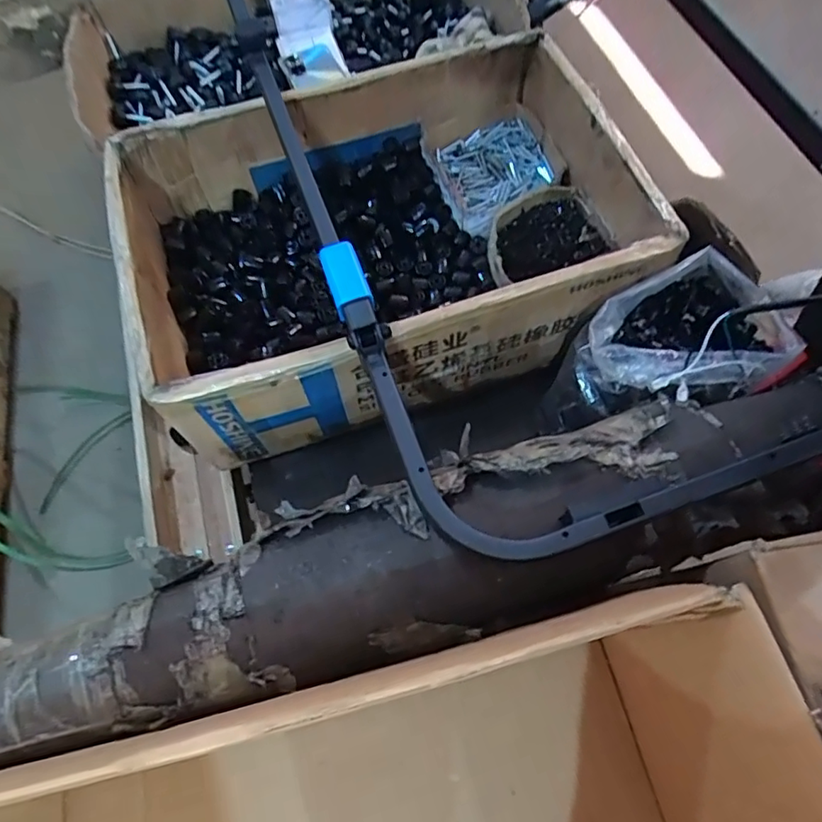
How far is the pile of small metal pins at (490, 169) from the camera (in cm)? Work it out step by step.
Edge pixels: (444, 199), (544, 153)
Actual span ≈ 13.8 cm
Span in the image = √((544 - 444)² + (199 - 153)²) = 110 px
Focal length ≈ 570 px
Distance = focal length × actual span / span in the image = 570 × 13.8 / 110 = 71.5 cm
